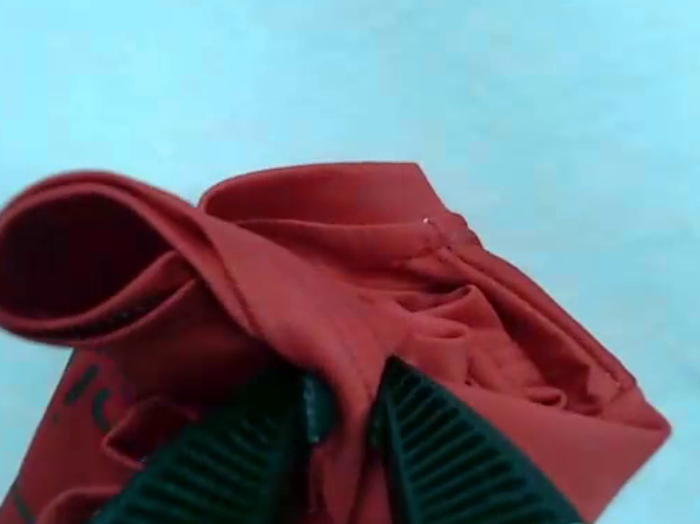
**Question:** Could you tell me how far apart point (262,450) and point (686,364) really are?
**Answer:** ~10.3 cm

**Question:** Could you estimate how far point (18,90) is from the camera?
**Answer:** ~16.8 cm

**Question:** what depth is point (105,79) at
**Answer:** ~16.3 cm

